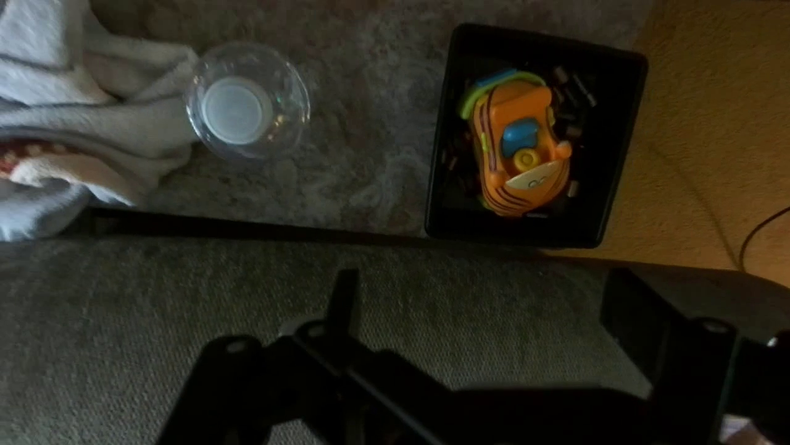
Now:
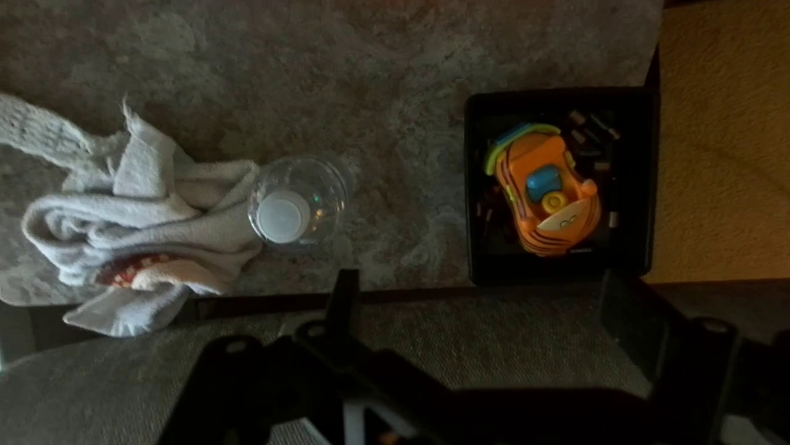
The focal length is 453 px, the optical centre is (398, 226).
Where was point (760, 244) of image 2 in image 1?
[664, 237]
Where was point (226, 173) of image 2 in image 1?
[155, 57]
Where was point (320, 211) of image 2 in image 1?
[280, 117]
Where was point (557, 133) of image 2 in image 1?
[543, 85]
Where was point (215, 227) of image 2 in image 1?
[133, 122]
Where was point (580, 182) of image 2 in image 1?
[556, 142]
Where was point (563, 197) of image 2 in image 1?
[536, 156]
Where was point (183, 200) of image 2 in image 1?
[93, 79]
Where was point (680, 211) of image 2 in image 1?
hidden
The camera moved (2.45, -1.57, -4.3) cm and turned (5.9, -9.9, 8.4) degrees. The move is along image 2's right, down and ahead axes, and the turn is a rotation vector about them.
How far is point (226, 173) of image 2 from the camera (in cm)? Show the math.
In image 1: (155, 57)
Lens distortion: small
Without the rotation = (155, 57) rotated by (-5.9, 9.9, -8.4) degrees = (237, 146)
Parallax in y = 146 - 173 = -27 px
Pixels from centre = 146 - 226 = -80 px
Depth = (focal length * move down - pixels from centre * move ahead) / parallax = (453 * (-1.57) - (-80) * (-4.3)) / (-27) = (-711.21 - 344) / (-27) = -1055.21 / (-27) = 39.1 cm
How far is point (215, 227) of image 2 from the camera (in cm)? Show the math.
In image 1: (133, 122)
Lens distortion: small
Without the rotation = (133, 122) rotated by (-5.9, 9.9, -8.4) degrees = (224, 207)
Parallax in y = 207 - 227 = -20 px
Pixels from centre = 207 - 226 = -19 px
Depth = (focal length * move down - pixels from centre * move ahead) / parallax = (453 * (-1.57) - (-19) * (-4.3)) / (-20) = (-711.21 - 81.7) / (-20) = -792.91 / (-20) = 39.6 cm
